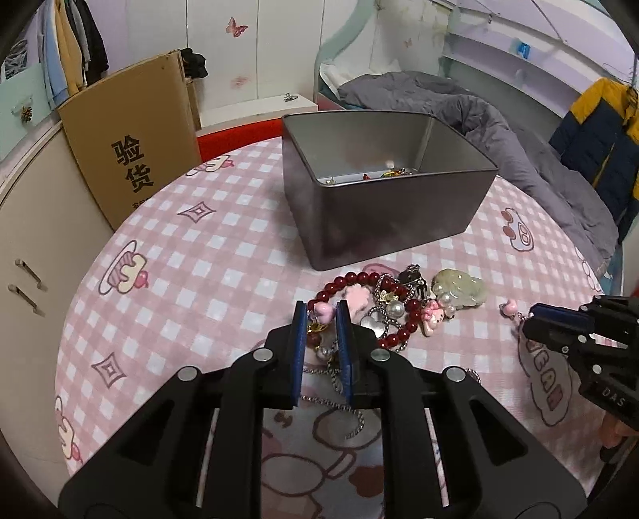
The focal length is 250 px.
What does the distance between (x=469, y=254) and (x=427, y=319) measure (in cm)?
7.9

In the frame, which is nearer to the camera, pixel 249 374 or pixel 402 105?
pixel 249 374

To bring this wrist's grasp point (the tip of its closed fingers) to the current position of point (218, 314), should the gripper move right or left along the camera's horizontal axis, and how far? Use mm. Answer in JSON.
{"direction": "left", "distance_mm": 61}

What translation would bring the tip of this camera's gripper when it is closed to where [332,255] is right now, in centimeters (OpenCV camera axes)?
(0.7, -3.0, 1.9)

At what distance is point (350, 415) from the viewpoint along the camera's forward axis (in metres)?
0.103

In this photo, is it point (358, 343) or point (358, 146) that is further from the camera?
point (358, 146)

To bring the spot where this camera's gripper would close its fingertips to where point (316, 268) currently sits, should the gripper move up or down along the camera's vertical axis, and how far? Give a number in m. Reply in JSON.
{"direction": "up", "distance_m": 0.021}

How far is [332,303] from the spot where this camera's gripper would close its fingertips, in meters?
0.015

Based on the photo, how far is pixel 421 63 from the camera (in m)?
1.434

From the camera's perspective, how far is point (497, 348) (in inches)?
4.86

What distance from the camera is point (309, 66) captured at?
124.4 centimetres

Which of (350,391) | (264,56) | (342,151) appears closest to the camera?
(350,391)

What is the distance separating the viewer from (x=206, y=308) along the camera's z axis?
13.5cm

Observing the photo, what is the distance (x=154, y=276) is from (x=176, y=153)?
75.4cm

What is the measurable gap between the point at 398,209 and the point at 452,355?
0.094 meters

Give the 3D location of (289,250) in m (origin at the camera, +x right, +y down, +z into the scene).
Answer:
(-0.021, 0.003, 0.167)

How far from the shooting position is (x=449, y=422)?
0.050 meters

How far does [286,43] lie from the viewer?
1.070 meters

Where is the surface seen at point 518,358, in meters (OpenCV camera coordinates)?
(0.137, 0.078, 0.117)

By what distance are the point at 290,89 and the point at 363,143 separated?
1.458 metres

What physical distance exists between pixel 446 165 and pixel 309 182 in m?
0.149

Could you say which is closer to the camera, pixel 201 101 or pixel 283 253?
pixel 283 253

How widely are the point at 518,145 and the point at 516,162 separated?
15.3 centimetres

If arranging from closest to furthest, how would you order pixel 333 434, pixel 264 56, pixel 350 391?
pixel 350 391 → pixel 333 434 → pixel 264 56

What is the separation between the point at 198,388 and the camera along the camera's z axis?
6.1 cm

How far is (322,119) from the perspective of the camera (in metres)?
0.171

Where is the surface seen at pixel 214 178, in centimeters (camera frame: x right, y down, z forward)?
(-10.2, -6.5, 21.5)
